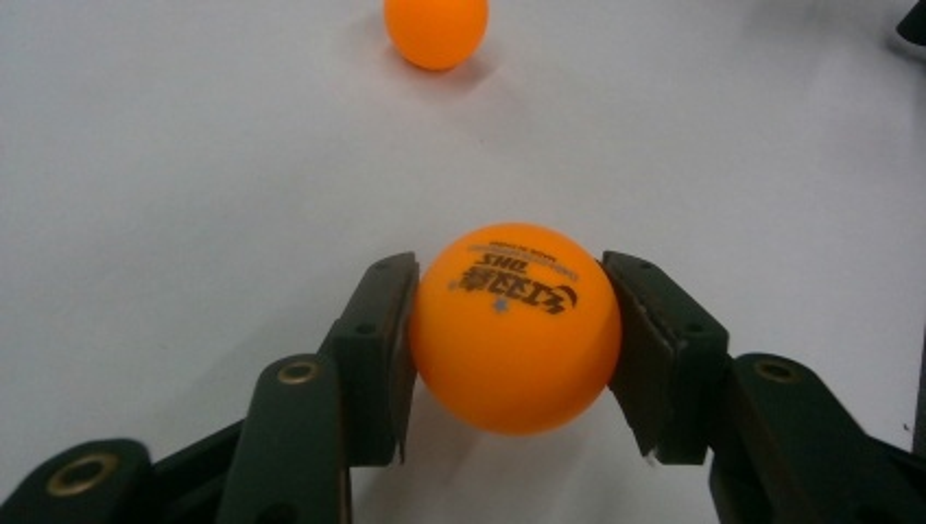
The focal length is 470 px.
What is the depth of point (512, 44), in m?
0.210
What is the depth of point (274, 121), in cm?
15.9
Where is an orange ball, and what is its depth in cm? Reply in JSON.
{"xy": [435, 27], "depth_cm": 16.7}
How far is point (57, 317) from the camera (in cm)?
11.1
